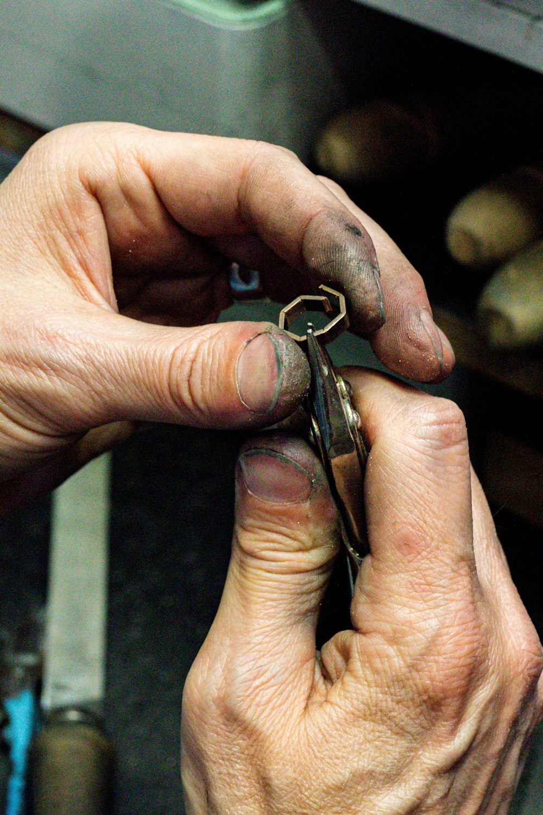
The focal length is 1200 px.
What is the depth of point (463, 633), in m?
0.266
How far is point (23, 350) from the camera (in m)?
0.282
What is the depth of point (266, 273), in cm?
35.6
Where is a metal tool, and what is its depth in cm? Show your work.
Pixel: (333, 418)
Edges: (311, 296), (352, 587)
Apparent size = √((352 − 311)² + (587 − 296)²) = 294 px
Physical size ≈ 6.6 cm
Distance from the camera = focal length × physical size / apparent size = 1200 × 6.6 / 294 = 26.9 cm
